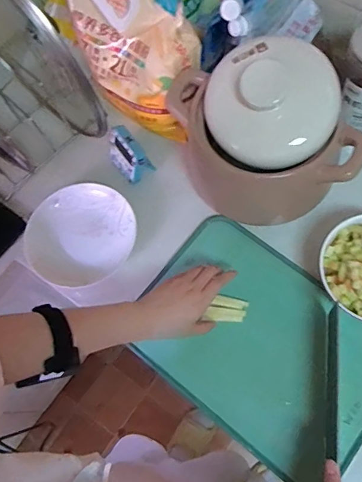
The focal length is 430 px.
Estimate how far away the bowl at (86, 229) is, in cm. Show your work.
Endpoints: (23, 235), (136, 235)
Physical size: about 18.0 cm
Apparent size = 136 - 23 = 113 px
Depth = focal length * physical size / apparent size = 430 * 18.0 / 113 = 68.5 cm
